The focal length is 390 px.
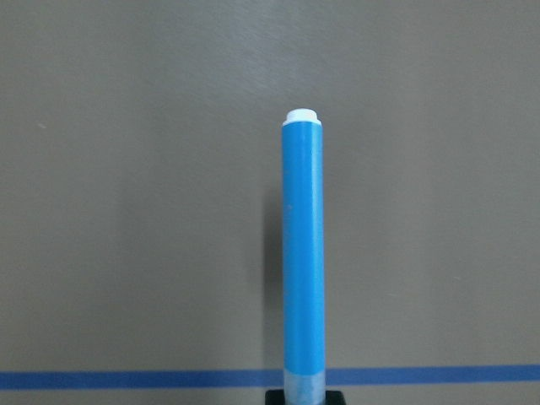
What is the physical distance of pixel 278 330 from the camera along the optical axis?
22.0cm

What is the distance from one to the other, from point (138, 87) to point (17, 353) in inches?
6.30

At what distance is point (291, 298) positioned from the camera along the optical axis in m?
0.14

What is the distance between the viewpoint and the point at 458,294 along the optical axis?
228 mm

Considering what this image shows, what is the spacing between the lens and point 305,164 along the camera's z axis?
14.3cm

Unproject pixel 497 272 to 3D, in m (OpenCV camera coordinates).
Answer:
(0.134, 0.042, 0.229)

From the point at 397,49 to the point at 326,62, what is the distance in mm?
43

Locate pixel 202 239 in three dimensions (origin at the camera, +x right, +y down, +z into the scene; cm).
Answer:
(-3.8, 2.1, 21.8)

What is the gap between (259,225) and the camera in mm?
220

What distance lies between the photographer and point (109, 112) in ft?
0.71

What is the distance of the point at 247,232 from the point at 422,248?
0.335 feet

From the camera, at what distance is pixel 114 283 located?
0.703ft

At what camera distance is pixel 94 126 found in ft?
0.71

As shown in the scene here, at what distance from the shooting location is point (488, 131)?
23.0 cm

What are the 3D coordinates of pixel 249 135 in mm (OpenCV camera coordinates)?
(-12, -37, 221)

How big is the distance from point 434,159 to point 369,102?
0.05 m

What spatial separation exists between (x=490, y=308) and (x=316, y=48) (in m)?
0.18

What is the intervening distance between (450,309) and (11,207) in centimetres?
25.4
